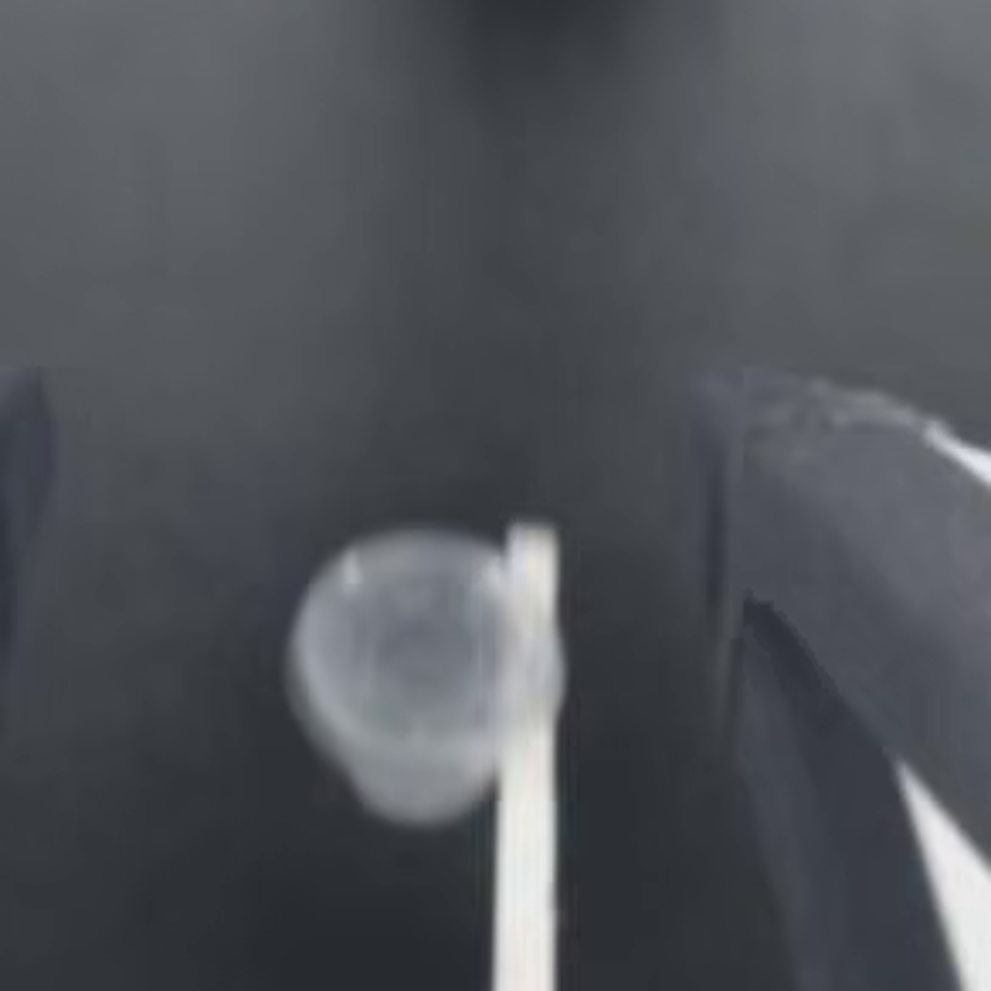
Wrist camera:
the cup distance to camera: 37.9 centimetres
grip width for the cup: 4.2 centimetres
